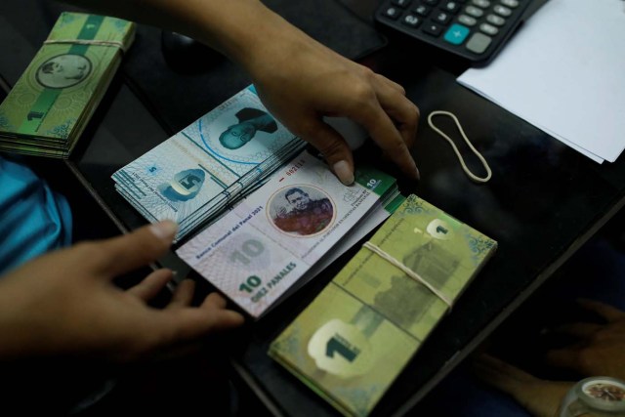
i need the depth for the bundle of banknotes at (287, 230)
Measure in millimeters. 448 millimetres
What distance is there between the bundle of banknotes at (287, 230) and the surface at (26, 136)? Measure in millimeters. 202 millimetres
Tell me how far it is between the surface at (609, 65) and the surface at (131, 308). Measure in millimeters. 399 millimetres
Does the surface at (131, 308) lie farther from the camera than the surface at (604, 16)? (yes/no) no
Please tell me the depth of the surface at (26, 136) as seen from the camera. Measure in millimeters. 492 millimetres
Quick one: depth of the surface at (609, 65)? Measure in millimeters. 536 millimetres
